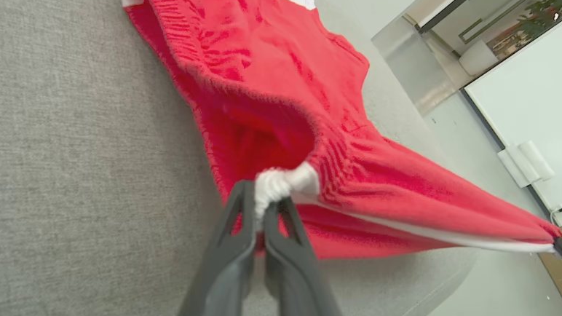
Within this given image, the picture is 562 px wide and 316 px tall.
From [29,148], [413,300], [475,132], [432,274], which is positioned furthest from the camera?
[475,132]

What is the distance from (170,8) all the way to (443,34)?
15.917ft

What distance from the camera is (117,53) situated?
185 mm

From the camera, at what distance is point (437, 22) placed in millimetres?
4305

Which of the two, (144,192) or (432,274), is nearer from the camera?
(144,192)

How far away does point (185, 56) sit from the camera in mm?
183

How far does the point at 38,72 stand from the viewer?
0.486 ft

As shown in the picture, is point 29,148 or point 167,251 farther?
point 167,251

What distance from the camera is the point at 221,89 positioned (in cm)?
17.2

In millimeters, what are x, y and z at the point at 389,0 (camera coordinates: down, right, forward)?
(-484, 331, 1144)

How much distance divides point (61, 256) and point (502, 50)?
4956 mm

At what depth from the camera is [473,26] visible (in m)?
4.358

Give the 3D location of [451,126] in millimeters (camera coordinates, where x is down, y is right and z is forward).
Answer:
(-243, 1323, 2902)

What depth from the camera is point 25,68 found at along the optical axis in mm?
144

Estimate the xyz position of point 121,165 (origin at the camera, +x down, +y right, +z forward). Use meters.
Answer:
(0.003, -0.073, 0.158)

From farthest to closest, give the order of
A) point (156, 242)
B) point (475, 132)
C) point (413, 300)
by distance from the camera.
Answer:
point (475, 132) → point (413, 300) → point (156, 242)

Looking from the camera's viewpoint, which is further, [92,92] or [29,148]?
[92,92]

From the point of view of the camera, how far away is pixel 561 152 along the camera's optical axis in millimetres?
3338

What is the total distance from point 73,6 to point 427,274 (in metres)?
0.370

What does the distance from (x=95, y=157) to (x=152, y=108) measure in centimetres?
4.5

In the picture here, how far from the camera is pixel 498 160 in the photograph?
3.484 metres

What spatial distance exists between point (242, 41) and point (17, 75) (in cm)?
12.4
